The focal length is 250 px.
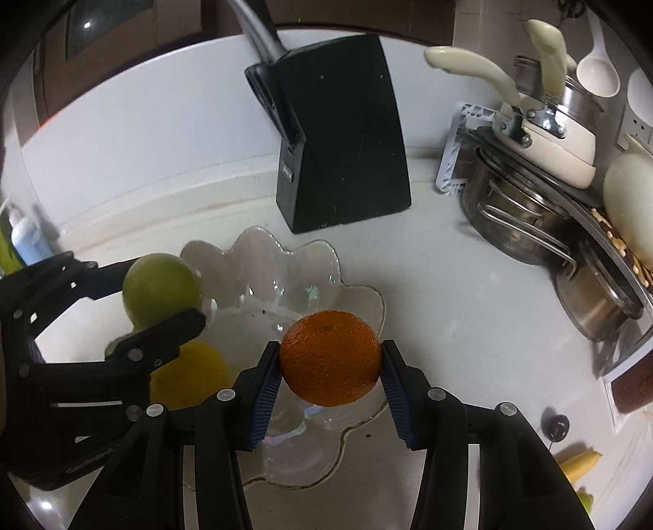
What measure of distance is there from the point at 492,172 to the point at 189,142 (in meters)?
0.405

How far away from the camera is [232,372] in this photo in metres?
0.181

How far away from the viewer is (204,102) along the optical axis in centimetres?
23.0

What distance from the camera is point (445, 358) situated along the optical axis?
199 mm

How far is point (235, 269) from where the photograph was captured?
0.681 feet

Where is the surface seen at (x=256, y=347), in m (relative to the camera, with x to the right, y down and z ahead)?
(-0.060, 0.056, 0.197)

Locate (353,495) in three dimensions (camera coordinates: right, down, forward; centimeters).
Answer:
(1.6, 15.0, 12.8)

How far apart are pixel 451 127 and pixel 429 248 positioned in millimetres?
190

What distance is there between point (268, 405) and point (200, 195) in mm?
332

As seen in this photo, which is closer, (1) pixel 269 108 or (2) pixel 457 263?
(1) pixel 269 108

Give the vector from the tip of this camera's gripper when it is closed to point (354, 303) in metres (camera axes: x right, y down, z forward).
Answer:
(0.016, -0.020, 0.043)

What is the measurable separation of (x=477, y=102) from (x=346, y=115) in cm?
30.6

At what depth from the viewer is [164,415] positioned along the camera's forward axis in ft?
0.197

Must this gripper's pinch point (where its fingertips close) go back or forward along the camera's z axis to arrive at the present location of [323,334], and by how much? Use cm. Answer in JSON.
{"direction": "back", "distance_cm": 2.5}

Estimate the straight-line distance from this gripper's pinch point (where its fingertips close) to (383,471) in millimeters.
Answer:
108

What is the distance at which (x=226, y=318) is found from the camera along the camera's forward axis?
0.208 metres

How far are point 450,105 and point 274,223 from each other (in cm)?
34.7

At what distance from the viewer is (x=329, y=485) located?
133mm

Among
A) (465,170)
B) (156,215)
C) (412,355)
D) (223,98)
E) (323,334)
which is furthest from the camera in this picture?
(465,170)

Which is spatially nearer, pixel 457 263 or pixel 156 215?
pixel 457 263

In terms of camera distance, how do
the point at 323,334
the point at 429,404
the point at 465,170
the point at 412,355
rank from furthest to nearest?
1. the point at 465,170
2. the point at 412,355
3. the point at 323,334
4. the point at 429,404

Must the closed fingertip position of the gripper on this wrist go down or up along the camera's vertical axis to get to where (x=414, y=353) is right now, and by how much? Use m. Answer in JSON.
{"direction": "down", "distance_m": 0.027}

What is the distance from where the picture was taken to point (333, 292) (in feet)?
0.613

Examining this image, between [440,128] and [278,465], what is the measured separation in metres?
0.478

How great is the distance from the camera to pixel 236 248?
20.5cm

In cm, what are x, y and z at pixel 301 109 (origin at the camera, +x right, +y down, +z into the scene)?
(-2.5, -15.0, 18.3)

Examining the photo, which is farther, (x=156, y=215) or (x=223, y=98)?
(x=156, y=215)
